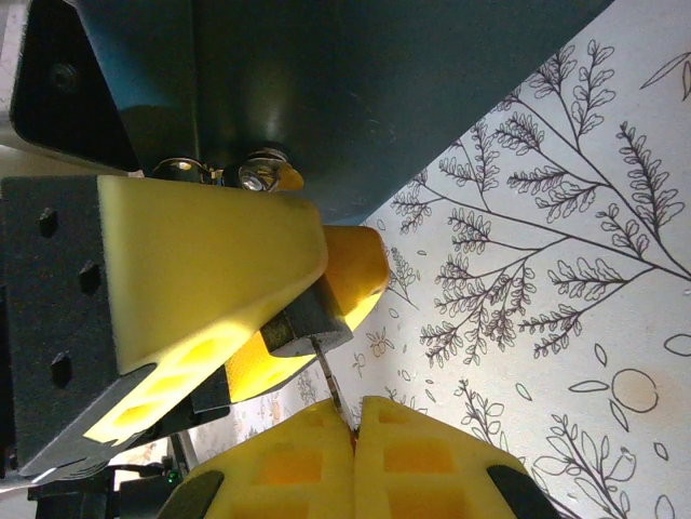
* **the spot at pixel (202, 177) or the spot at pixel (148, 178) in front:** The spot at pixel (148, 178)
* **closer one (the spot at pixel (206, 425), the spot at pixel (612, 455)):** The spot at pixel (612, 455)
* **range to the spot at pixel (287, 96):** 9 centimetres
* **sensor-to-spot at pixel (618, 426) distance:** 9 centimetres
